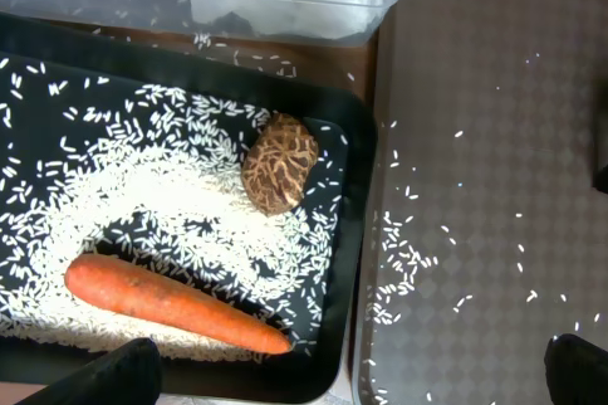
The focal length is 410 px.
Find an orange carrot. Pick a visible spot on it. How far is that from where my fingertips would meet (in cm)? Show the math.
Where the fingertips would meet: at (350, 358), depth ≈ 9.5 cm
Orange carrot: at (107, 282), depth ≈ 22.8 cm
Forward = object depth - fingertip depth = 22.8 - 9.5 = 13.3 cm
Right of the fingertips ≈ -13.8 cm
Down from the fingertips ≈ 0.5 cm
Distance = sqrt(forward^2 + right^2 + down^2) = sqrt(13.3^2 + (-13.8)^2 + 0.5^2) = 19.2 cm
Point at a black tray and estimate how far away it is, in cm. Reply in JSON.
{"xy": [292, 377], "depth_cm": 26.5}
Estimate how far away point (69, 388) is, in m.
0.07
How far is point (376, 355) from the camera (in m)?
0.28
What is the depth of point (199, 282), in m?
0.26
